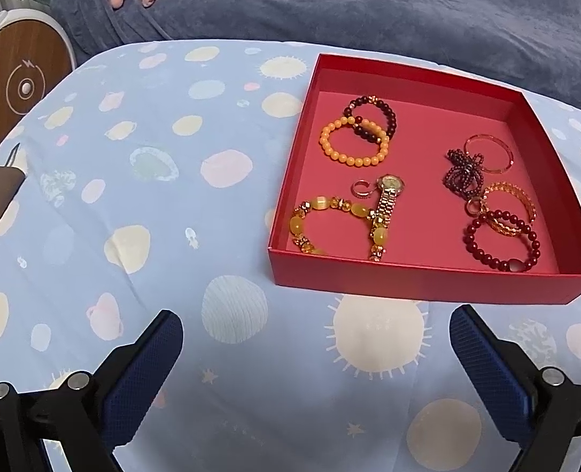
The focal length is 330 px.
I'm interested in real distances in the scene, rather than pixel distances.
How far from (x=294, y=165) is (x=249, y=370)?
0.477ft

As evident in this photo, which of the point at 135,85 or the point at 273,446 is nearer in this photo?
the point at 273,446

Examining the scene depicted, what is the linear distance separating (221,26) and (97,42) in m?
0.468

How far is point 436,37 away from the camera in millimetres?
672

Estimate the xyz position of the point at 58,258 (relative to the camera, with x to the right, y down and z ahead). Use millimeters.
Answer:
(-204, 23, 237)

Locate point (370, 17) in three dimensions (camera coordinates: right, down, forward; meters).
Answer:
(0.197, -0.554, 0.685)

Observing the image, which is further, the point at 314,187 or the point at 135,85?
the point at 135,85

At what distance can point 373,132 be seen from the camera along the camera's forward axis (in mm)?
299

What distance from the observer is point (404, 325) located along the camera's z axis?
0.668 ft

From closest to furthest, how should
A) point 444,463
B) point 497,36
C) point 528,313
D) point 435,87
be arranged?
point 444,463 → point 528,313 → point 435,87 → point 497,36

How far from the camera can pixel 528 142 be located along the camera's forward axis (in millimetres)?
272

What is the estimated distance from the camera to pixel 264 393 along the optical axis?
0.602ft

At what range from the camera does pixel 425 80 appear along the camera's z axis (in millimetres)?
307

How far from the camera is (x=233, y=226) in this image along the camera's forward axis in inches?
9.89

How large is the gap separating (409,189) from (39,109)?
1.766ft

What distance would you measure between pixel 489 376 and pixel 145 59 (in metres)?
0.558

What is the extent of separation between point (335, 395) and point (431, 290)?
90 millimetres

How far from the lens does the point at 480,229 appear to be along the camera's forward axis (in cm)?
24.1

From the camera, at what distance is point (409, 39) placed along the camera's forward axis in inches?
27.26

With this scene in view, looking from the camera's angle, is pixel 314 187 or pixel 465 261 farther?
pixel 314 187

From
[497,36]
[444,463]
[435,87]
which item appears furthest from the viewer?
[497,36]

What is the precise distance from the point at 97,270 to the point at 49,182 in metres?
0.148

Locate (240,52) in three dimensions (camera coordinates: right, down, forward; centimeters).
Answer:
(-7.7, -26.3, 42.0)
